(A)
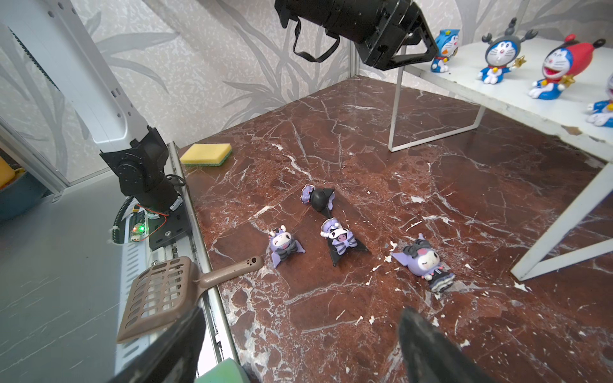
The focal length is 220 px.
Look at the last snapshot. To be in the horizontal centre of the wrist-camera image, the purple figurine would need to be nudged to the left.
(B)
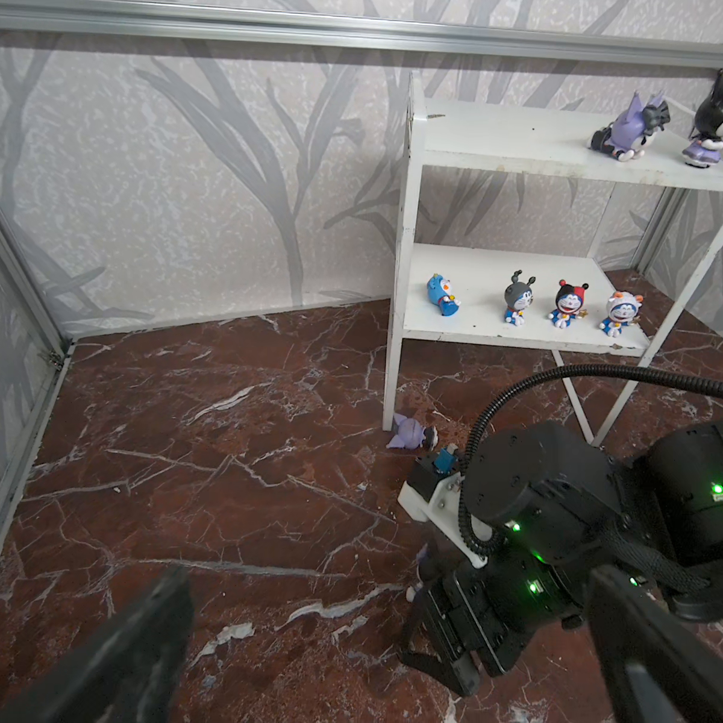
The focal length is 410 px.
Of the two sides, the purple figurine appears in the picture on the right.
